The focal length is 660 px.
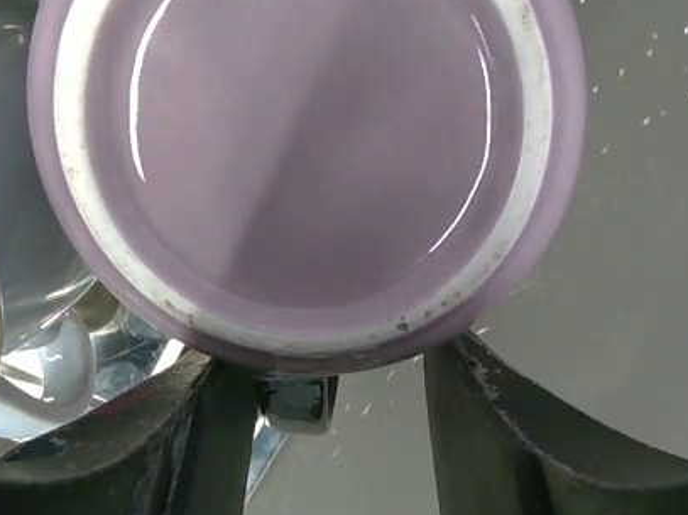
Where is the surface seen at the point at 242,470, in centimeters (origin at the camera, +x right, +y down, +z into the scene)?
(-1.8, 3.9, 12.2)

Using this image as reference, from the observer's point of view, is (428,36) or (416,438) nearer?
(428,36)

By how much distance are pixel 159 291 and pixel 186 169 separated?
19mm

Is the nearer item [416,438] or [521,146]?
[521,146]

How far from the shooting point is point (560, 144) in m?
0.093

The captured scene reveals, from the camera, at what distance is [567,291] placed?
21.3 cm

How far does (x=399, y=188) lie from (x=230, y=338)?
34 millimetres

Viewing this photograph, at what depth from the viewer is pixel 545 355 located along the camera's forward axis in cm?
22.1

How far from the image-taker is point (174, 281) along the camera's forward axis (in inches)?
3.95

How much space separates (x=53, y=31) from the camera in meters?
0.090

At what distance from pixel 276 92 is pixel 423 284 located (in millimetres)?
36

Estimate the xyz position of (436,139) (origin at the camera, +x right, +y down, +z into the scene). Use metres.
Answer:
(0.013, -0.017, 0.095)

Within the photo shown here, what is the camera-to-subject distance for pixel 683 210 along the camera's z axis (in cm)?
20.6

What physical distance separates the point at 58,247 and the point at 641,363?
0.623 feet

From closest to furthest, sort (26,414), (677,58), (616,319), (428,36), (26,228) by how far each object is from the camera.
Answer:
1. (428,36)
2. (26,228)
3. (26,414)
4. (677,58)
5. (616,319)

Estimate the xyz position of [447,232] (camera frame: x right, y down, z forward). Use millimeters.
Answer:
(15, -4, 98)

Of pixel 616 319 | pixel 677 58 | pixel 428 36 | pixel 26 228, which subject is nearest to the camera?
pixel 428 36

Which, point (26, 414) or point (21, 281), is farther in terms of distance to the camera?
point (26, 414)

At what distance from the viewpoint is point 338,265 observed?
10.1 centimetres

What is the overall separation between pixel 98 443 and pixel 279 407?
6.3 cm

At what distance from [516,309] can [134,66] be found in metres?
0.153

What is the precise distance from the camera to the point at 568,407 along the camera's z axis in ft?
0.299

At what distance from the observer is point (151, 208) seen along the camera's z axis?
0.099 m
